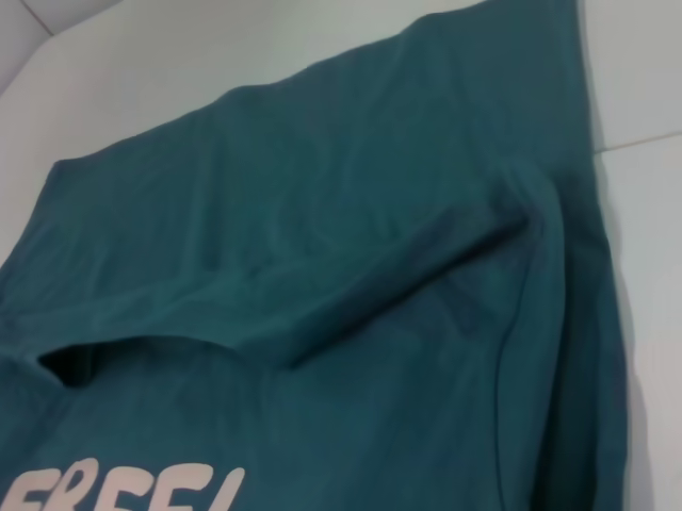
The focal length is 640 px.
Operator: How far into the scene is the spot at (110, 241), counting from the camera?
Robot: 53.6 centimetres
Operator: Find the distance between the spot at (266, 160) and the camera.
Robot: 49.7 centimetres
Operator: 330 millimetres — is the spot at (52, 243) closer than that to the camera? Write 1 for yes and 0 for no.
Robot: 0
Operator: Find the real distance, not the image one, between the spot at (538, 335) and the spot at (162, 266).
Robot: 29.1 centimetres
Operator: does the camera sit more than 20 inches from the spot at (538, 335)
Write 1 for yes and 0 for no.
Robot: 0
